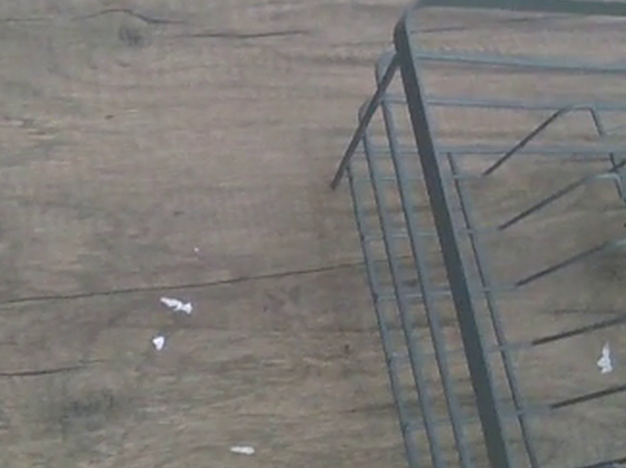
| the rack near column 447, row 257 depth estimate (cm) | 27.1 |
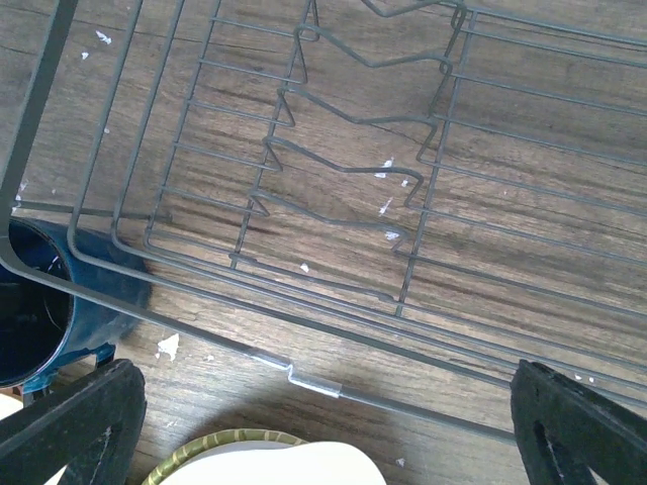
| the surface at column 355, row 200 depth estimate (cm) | 27.2 |
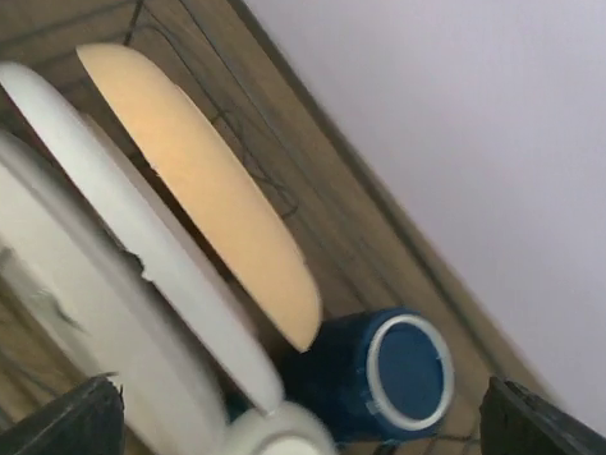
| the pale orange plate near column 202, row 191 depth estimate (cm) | 18.6 |
